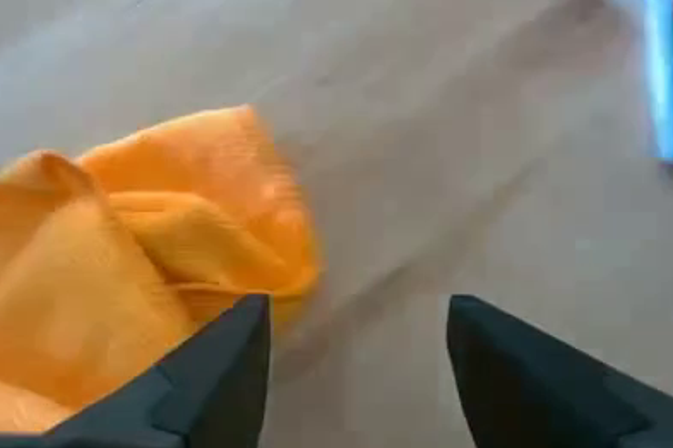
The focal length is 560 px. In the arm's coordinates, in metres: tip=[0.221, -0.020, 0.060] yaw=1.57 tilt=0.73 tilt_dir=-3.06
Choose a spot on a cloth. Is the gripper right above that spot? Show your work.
Cloth: at (113, 245)
Going straight down, the gripper lands at: (354, 366)
Error right in the image ~ -0.068 m
Error up in the image ~ 0.030 m
Image right, in the arm's axes = (cos(yaw), sin(yaw)) = (cos(1.57), sin(1.57)) = (0.001, 1.000)
Image up, in the arm's axes = (-sin(yaw), cos(yaw)) = (-1.000, 0.001)
Move = error right * image right + error up * image up = -0.068 * (0.001, 1.000) + 0.030 * (-1.000, 0.001) = (-0.030, -0.068) m
Goal = tip + move = (0.221, -0.020) + (-0.030, -0.068) = (0.191, -0.088) m
Length of the move = sqrt((-0.030)**2 + (-0.068)**2) = 0.074 m
Lined up (within 0.02 m)? 0.074 >= 0.02, so no
